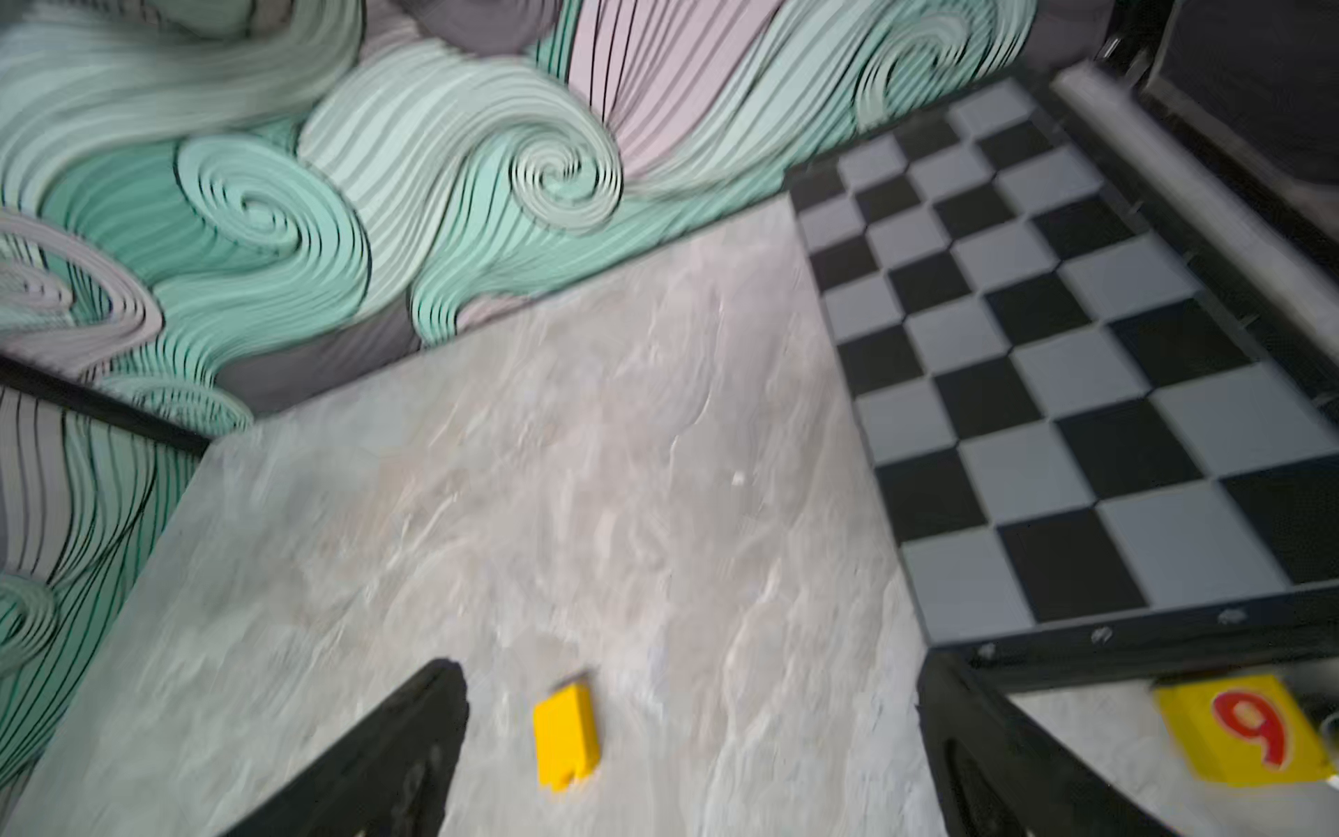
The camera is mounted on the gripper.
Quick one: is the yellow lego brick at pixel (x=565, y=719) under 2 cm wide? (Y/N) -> N
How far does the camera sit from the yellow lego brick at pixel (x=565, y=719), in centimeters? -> Its depth is about 27.5 cm.
